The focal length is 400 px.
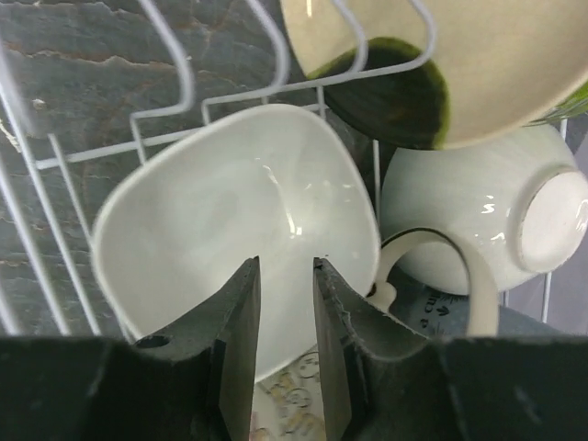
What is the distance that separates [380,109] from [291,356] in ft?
0.38

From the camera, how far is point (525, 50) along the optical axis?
133 mm

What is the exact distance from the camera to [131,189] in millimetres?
132

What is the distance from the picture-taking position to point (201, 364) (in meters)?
0.06

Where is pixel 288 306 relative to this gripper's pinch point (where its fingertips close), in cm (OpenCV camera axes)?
(0.0, 2.2, 3.1)

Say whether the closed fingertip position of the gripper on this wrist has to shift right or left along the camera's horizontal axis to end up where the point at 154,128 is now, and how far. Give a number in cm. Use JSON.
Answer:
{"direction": "left", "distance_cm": 6.5}

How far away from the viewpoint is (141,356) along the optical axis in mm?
40

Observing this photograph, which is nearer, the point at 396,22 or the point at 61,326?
the point at 396,22

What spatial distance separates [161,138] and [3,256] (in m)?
0.09

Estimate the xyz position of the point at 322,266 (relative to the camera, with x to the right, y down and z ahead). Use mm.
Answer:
(10, 15, 132)

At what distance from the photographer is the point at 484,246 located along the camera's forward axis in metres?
0.19

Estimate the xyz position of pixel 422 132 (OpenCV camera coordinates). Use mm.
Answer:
(54, -37, 167)

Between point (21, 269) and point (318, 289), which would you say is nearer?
point (318, 289)

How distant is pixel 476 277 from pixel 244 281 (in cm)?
9.9

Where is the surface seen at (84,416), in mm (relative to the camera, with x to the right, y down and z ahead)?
(-16, 15, 30)

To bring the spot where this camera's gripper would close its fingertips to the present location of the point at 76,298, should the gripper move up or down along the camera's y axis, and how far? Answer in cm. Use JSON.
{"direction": "down", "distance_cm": 2.2}

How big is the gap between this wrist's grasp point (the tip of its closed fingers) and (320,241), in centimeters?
4.4

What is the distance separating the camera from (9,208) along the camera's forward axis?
17.7 cm

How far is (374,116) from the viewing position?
0.18 metres

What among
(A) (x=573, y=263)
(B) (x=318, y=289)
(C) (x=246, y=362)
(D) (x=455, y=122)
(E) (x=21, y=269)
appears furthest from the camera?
(A) (x=573, y=263)

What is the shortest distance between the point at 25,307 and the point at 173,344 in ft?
0.54

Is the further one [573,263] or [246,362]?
[573,263]

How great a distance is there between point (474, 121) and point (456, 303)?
10.2 cm

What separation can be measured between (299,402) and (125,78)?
0.534ft

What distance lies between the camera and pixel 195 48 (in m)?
0.19

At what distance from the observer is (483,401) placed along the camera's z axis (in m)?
0.03

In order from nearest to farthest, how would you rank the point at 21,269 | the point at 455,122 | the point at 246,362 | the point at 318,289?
1. the point at 246,362
2. the point at 318,289
3. the point at 455,122
4. the point at 21,269
